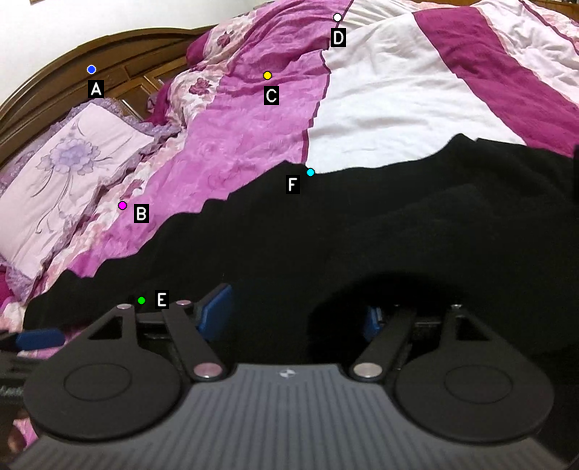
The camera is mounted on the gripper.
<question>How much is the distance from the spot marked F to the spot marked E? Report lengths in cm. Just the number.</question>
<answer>23.6</answer>
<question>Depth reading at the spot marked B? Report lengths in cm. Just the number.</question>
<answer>52.3</answer>
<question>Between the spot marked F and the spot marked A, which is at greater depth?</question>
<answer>spot marked A</answer>
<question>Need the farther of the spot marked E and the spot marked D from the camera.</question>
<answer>spot marked D</answer>
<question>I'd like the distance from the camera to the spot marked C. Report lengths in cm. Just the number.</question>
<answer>82.8</answer>
